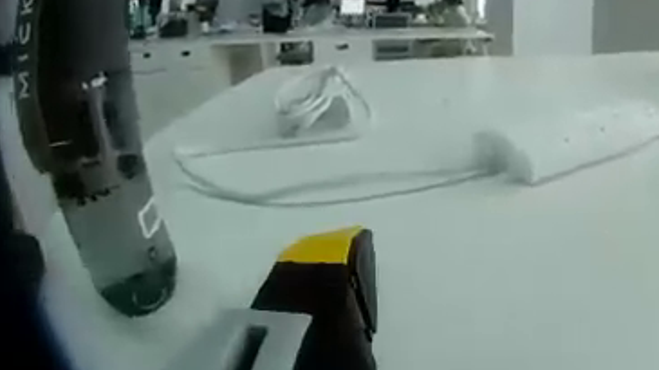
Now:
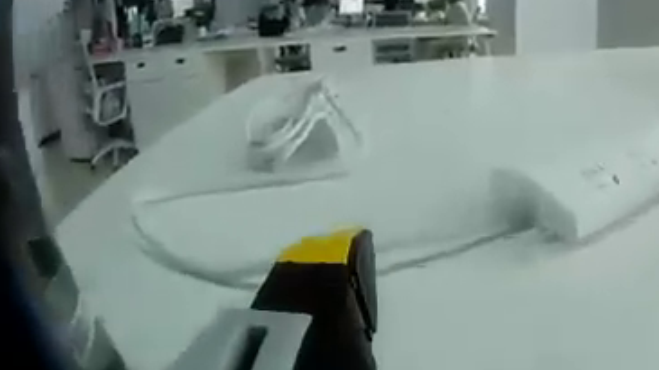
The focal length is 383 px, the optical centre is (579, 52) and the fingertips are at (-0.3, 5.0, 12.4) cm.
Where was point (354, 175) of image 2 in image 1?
[366, 138]
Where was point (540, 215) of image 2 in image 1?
[509, 164]
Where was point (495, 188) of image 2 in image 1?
[477, 145]
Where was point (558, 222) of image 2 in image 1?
[521, 169]
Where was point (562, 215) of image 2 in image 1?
[524, 165]
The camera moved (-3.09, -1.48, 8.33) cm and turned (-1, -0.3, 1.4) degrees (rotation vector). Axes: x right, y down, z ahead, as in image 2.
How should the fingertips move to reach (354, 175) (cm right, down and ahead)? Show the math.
Same point in image 1: (366, 138)
Lens distortion: too large to triangulate
Depth by eye ~ 27.1 cm
Right of the camera ~ -19.1 cm
Down from the camera ~ 10.4 cm
Offset = (right, down, depth) - fingertips = (-19.1, 10.4, 27.1) - (-0.3, 5.0, 12.4) = (-18.8, 5.4, 14.7) cm
Between the fingers? no
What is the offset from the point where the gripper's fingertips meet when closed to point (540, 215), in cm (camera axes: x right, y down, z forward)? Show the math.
Same point in image 1: (509, 164)
Lens distortion: too large to triangulate
Depth by eye ~ 23.5 cm
Right of the camera ~ -2.6 cm
Down from the camera ~ 10.7 cm
Offset = (right, down, depth) - fingertips = (-2.6, 10.7, 23.5) - (-0.3, 5.0, 12.4) = (-2.3, 5.7, 11.1) cm
Between the fingers? no
